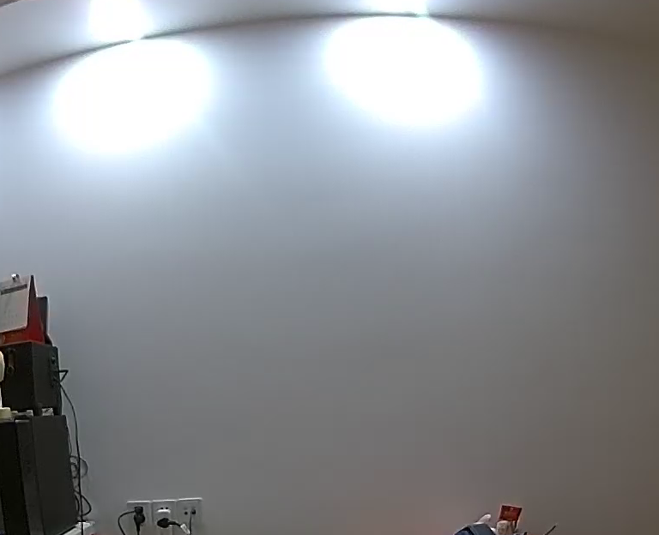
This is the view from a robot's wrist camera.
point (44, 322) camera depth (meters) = 1.4
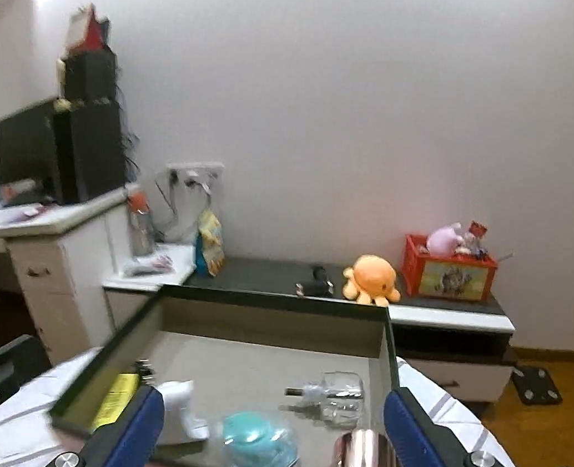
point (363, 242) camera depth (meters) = 1.3
